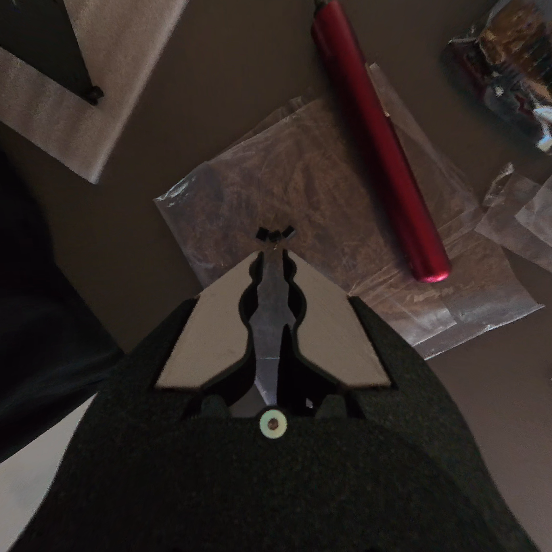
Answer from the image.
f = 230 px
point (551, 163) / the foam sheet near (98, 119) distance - 28.8 cm
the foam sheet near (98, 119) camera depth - 16.5 cm
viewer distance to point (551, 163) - 13.1 cm
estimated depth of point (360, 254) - 14.9 cm
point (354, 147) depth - 14.5 cm
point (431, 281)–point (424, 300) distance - 1.9 cm
